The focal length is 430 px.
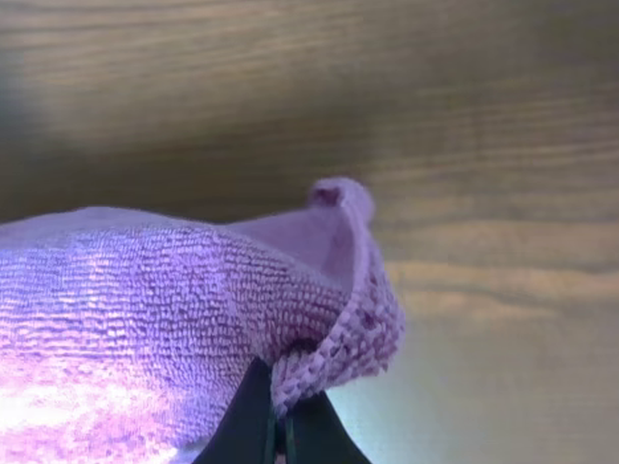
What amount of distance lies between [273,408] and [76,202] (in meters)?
0.25

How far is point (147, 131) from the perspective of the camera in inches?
10.44

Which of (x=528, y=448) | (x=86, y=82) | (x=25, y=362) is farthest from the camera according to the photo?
(x=86, y=82)

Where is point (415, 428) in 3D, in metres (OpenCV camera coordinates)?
(0.057, 0.106, 0.237)

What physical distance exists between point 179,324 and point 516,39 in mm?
236

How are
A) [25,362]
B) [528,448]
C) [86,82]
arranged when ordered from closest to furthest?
[25,362]
[528,448]
[86,82]

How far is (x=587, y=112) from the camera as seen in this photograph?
23.9 cm

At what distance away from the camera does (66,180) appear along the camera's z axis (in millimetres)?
269

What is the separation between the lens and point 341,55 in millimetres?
255

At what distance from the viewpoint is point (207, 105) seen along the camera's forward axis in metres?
0.26

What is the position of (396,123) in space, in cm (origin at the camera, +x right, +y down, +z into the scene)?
(4.9, -6.1, 24.9)

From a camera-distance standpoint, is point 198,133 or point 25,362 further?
point 198,133

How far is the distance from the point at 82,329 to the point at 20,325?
23mm

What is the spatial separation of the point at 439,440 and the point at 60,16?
0.35 m

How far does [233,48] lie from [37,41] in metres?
0.14

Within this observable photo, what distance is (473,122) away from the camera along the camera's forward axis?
245mm

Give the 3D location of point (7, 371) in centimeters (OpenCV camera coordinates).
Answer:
(-10.2, 4.7, 13.7)

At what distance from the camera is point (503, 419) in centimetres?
23.3

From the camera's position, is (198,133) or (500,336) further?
(198,133)

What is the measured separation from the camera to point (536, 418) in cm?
23.1

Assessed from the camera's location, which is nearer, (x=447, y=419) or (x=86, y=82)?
(x=447, y=419)

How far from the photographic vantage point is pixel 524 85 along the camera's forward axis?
243 millimetres

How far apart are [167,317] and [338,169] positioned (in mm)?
149
